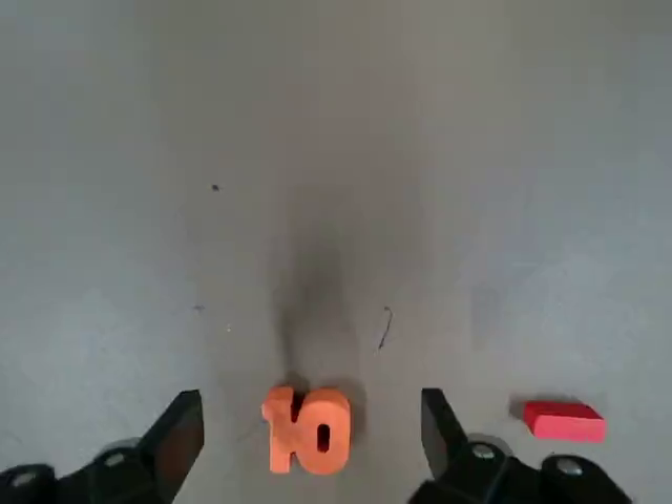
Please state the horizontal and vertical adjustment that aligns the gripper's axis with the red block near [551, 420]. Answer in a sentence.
Shift 104 millimeters right and 23 millimeters down.
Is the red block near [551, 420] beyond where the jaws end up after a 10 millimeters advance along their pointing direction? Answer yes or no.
Yes
